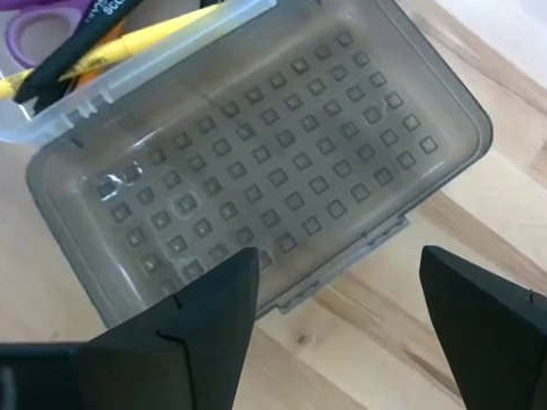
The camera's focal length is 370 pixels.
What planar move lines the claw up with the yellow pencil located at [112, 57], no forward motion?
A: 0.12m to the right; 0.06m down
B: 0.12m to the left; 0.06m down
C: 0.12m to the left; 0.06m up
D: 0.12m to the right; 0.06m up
C: 0.12m to the left; 0.06m up
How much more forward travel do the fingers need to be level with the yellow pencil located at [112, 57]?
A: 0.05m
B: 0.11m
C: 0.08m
B: 0.11m
